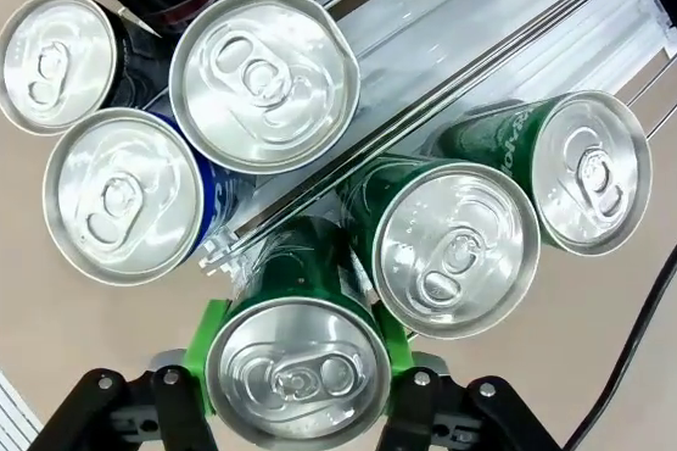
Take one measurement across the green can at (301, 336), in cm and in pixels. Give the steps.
Real size: about 4.6 cm
Opposite edges: (204, 371), (371, 312)
Apparent size = sqrt((371 - 204)^2 + (371 - 312)^2) = 177 px
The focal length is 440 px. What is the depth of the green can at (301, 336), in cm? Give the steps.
Distance from the camera = focal length * real size / apparent size = 440 * 4.6 / 177 = 11.4 cm
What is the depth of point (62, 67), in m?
0.13
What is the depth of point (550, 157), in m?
0.11
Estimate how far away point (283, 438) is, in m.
0.11
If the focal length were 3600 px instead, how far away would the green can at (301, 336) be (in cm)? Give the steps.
Distance from the camera = focal length * real size / apparent size = 3600 * 4.6 / 177 = 93.6 cm
